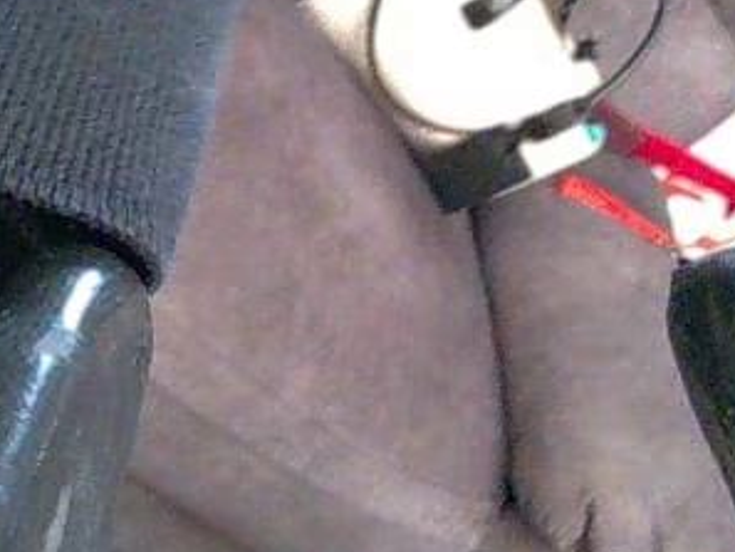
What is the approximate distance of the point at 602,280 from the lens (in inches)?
38.15

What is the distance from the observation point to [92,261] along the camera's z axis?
8.4cm

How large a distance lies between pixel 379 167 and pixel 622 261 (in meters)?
0.290

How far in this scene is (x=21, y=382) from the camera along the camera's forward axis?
66mm

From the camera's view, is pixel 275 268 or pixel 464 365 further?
pixel 464 365

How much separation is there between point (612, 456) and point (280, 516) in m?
0.269

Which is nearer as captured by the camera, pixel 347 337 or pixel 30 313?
pixel 30 313

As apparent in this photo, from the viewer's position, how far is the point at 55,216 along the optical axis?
90mm

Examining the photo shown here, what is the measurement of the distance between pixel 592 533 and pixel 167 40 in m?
0.770

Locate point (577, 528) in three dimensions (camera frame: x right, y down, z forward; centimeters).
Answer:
(16.4, 19.8, 81.9)

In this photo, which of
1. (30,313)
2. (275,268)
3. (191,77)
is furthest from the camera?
(275,268)

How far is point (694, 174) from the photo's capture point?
1.017 m

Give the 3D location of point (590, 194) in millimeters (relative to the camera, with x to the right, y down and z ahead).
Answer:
(228, -85, 1060)

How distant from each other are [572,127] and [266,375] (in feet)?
1.288

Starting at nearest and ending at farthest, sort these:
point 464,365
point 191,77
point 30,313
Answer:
1. point 30,313
2. point 191,77
3. point 464,365

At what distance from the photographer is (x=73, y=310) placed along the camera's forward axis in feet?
0.250

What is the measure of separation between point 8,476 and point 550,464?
80.0 centimetres

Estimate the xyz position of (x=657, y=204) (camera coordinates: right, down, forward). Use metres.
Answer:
(0.307, -0.078, 1.103)

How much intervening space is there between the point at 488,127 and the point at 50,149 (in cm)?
86.3

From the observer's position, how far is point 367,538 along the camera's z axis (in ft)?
2.638

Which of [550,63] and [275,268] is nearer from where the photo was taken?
[275,268]

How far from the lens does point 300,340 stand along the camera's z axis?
71.6 centimetres

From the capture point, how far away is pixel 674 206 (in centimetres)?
112.6
